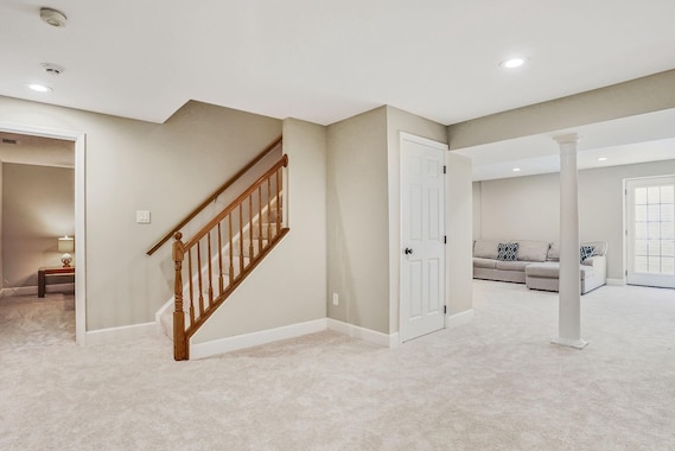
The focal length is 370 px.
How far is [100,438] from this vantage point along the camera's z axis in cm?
199

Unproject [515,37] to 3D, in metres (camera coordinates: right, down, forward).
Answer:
(1.10, -1.16, 2.33)

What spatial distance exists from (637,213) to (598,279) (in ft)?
4.92

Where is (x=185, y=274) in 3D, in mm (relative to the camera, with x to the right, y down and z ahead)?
(-1717, 558, 4195)

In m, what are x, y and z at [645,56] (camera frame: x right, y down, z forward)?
(2.11, -1.16, 2.60)

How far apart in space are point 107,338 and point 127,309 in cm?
32

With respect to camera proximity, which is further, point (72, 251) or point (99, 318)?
point (72, 251)

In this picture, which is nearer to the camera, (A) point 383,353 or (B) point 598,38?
(B) point 598,38

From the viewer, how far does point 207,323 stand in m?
3.27

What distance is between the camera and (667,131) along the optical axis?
343 cm

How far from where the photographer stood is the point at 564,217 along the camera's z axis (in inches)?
144

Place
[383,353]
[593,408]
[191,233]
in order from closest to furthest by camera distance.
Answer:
[593,408]
[383,353]
[191,233]

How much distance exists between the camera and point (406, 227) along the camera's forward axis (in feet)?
12.2

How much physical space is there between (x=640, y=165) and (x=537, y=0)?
6589 millimetres

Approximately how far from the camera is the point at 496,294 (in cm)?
615

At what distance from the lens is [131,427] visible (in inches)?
82.1

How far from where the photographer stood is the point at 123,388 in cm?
259

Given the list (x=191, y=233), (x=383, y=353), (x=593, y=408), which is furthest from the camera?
(x=191, y=233)

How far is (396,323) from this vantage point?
360 cm

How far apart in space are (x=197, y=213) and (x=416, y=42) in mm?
2969

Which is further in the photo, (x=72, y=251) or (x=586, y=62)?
(x=72, y=251)

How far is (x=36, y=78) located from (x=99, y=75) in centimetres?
52

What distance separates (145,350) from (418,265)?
107 inches
